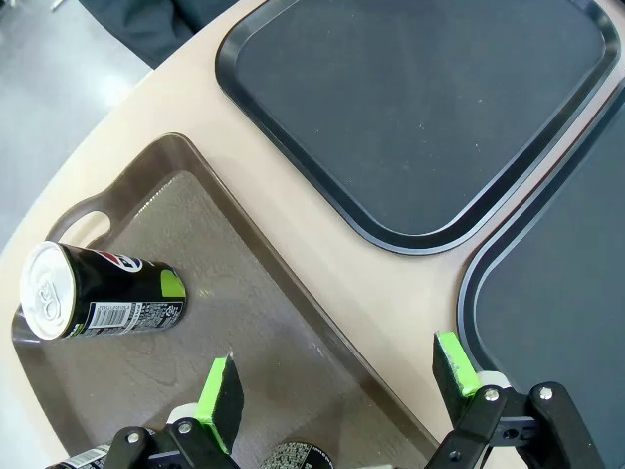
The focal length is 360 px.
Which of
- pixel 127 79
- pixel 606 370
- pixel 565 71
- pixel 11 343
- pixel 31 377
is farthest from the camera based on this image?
pixel 127 79

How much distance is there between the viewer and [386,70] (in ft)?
0.845

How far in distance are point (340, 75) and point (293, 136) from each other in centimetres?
6.3

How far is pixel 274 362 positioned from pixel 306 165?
0.464 feet

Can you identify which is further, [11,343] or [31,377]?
[11,343]

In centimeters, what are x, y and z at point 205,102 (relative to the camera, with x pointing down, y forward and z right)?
(-11.3, 28.5, -9.1)

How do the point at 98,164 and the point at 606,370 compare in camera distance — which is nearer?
the point at 606,370

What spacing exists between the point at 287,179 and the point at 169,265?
4.42 inches

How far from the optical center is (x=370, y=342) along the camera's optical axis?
0.234 m

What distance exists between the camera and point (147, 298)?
0.674 ft

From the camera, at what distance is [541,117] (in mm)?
231

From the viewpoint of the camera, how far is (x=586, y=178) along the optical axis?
0.219m

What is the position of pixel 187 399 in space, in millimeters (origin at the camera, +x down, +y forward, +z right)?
(127, 247, -96)

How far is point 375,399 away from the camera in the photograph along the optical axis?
22.3 centimetres

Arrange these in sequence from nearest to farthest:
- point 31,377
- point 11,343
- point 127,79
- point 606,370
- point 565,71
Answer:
point 606,370 → point 565,71 → point 31,377 → point 11,343 → point 127,79

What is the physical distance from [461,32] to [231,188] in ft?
0.754

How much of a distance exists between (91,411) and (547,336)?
38.7cm

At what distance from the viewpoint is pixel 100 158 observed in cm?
29.9

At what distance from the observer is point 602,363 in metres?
0.196

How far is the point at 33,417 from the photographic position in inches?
10.89

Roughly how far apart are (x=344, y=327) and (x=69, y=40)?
1820 mm

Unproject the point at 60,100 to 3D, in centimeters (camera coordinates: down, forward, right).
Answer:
(-56.9, 118.4, -106.2)

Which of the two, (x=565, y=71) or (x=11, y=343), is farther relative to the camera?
(x=11, y=343)
